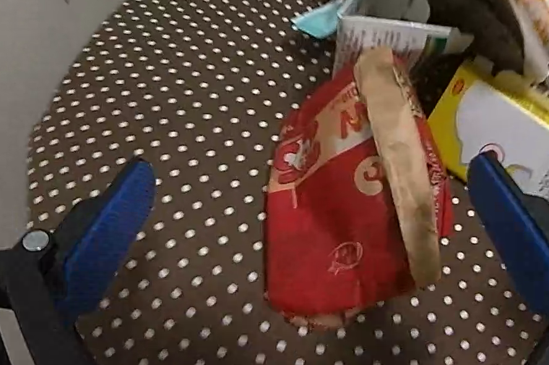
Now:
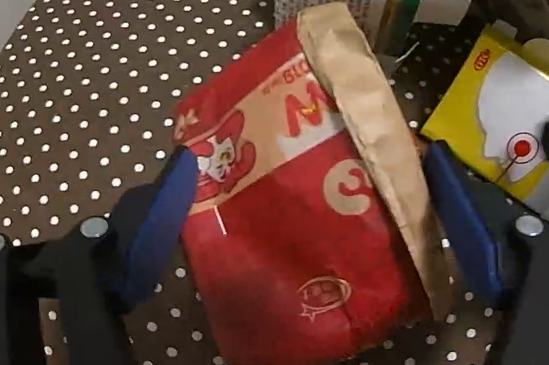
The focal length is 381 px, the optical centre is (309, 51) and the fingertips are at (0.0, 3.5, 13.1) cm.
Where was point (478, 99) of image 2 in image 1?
[455, 117]
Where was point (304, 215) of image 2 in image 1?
[342, 193]
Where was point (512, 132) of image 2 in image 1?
[483, 143]
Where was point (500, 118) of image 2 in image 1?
[473, 132]
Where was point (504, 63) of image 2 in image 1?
[476, 90]
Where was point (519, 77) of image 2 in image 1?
[488, 101]
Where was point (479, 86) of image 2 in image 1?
[456, 108]
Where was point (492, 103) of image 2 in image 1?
[467, 121]
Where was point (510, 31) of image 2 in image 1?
[487, 64]
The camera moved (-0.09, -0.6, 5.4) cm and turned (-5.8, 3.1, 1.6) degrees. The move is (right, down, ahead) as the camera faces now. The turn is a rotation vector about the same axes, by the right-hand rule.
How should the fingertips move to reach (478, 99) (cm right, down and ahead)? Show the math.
Match in image 1: (455, 117)
Lens distortion: large, but it has little effect on this depth
Without the rotation = (455, 117) rotated by (5.8, -3.1, -1.6) degrees = (431, 73)
Parallax in x = 431 - 478 = -47 px
Pixels from centre = 431 - 309 = 122 px
Depth = (focal length * move right - pixels from centre * move ahead) / parallax = (381 * (-0.09) - 122 * 5.4) / (-47) = (-34.29 - 658.8) / (-47) = -693.09 / (-47) = 14.7 cm
Right of the camera ≈ 7.0 cm
Down from the camera ≈ 2.0 cm
From the fingertips = (right, down, depth) - fingertips = (7.0, 2.0, 14.7) - (0.0, 3.5, 13.1) = (7.0, -1.5, 1.6) cm
Between the fingers? no
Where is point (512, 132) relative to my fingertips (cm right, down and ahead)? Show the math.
Match in image 1: (483, 143)
Lens distortion: too large to triangulate
Depth ≈ 14.3 cm
Right of the camera ≈ 8.7 cm
Down from the camera ≈ 3.5 cm
From the fingertips = (right, down, depth) - fingertips = (8.7, 3.5, 14.3) - (0.0, 3.5, 13.1) = (8.7, 0.0, 1.2) cm
Between the fingers? no
